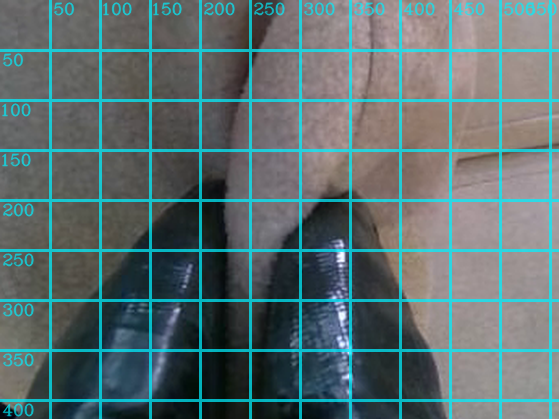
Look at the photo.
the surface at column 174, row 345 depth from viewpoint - 6.4 cm
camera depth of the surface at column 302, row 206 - 7.5 cm
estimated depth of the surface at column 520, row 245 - 29.0 cm
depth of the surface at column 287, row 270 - 7.1 cm
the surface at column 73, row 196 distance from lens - 9.5 cm
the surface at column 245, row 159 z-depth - 7.8 cm
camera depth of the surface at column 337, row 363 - 6.2 cm
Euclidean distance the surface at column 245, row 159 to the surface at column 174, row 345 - 2.4 cm
